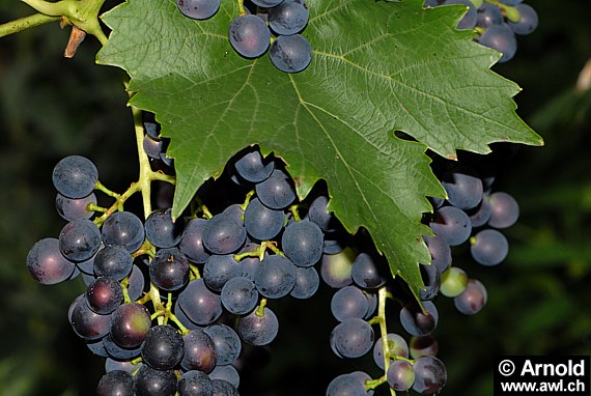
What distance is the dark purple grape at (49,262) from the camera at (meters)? 0.438 meters
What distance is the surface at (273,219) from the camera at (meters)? 0.423 meters
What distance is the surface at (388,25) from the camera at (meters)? 0.432 meters
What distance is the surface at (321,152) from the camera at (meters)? 0.418 meters
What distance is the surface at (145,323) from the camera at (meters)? 0.417 meters
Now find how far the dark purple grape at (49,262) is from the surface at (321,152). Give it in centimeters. 9.7 centimeters
